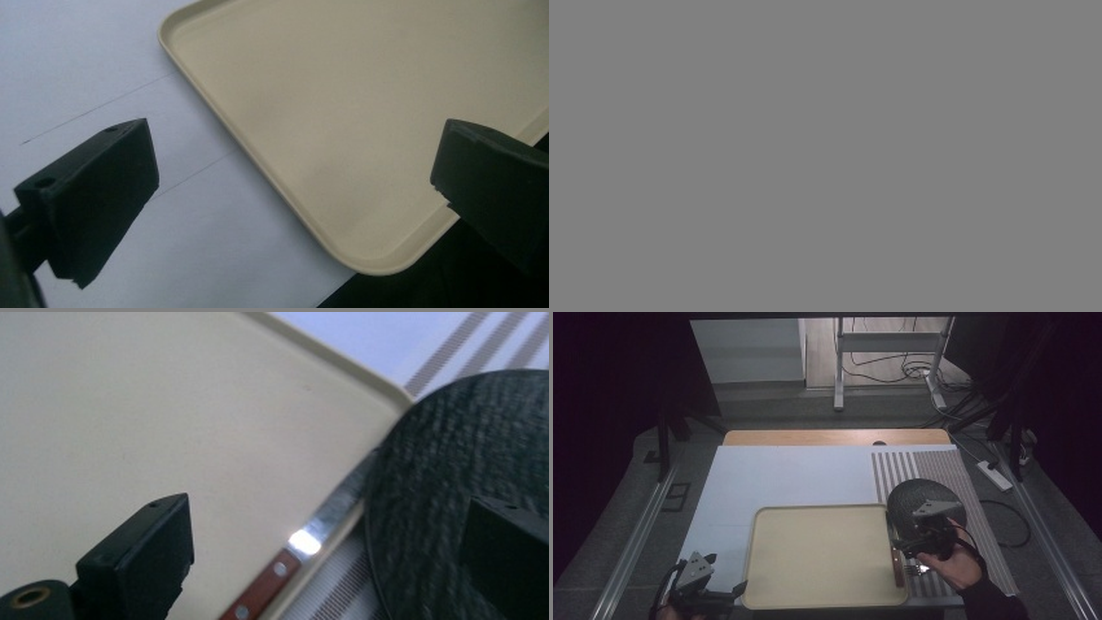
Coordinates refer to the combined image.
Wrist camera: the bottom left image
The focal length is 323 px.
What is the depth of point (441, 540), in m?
0.161
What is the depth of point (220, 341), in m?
0.236
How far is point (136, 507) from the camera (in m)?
0.186
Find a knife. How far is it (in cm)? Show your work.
Position in the image: (294, 559)
Opposite edges: (275, 556), (294, 572)
Size in pixels = √((294 - 275)² + (572 - 556)²) = 25 px
Actual size ≈ 1.3 cm
Depth = focal length × actual size / size in pixels = 323 × 1.3 / 25 = 16.8 cm
